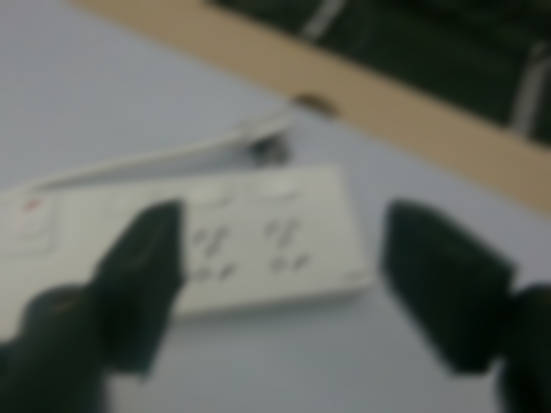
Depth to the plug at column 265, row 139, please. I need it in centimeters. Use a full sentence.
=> By my estimate, the plug at column 265, row 139 is 25.9 centimeters from the camera.
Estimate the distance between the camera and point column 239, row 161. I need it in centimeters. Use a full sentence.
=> Along the camera's viewing axis, point column 239, row 161 is 27.9 centimeters out.
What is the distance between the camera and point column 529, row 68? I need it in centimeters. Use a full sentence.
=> Measured from the camera, point column 529, row 68 is 133.3 centimeters away.
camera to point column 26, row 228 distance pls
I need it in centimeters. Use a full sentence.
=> The z-distance from the camera to point column 26, row 228 is 20.4 centimeters.
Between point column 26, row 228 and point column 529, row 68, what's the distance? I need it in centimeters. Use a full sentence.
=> Point column 529, row 68 lies at a distance from point column 26, row 228 of about 158.7 centimeters.
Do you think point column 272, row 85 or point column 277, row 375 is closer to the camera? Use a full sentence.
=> Between point column 272, row 85 and point column 277, row 375, the one more in the foreground is point column 277, row 375.
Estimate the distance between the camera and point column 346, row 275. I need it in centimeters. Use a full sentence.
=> Relative to the camera, point column 346, row 275 sits at a depth of 22.4 centimeters.
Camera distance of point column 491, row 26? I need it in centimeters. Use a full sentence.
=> Point column 491, row 26 sits 145.8 centimeters from the camera.
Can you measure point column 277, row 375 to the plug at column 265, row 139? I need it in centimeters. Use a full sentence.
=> The direct distance between point column 277, row 375 and the plug at column 265, row 139 works out to 15.0 centimeters.
